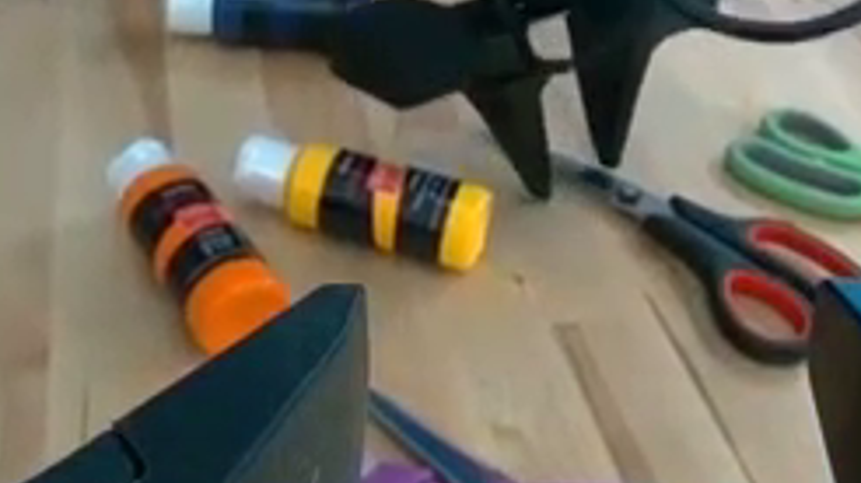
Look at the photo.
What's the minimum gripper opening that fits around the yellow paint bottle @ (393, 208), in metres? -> Side to side, the width of the yellow paint bottle @ (393, 208) is about 0.032 metres.
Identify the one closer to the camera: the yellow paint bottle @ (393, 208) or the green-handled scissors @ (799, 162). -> The yellow paint bottle @ (393, 208) and the green-handled scissors @ (799, 162) differ in depth, and the closer of them is the yellow paint bottle.
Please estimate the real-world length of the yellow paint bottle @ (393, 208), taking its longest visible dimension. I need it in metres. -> At full length, the yellow paint bottle @ (393, 208) measures close to 0.104 metres.
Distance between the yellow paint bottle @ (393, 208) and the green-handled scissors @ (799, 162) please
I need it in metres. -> The Euclidean distance from the yellow paint bottle @ (393, 208) to the green-handled scissors @ (799, 162) measures 0.207 metres.
